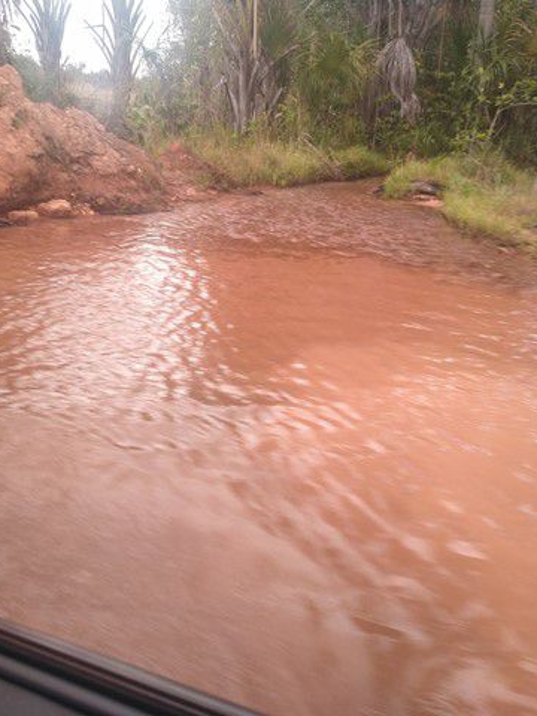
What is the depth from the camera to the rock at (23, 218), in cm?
502.5
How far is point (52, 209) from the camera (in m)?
5.391
